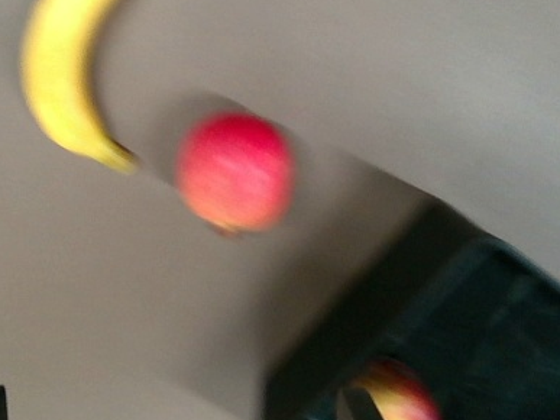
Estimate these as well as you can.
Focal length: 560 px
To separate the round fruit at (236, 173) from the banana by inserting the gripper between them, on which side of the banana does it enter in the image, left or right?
right
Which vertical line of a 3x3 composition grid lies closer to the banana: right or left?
left
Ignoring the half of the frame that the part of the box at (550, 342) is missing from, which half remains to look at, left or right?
right
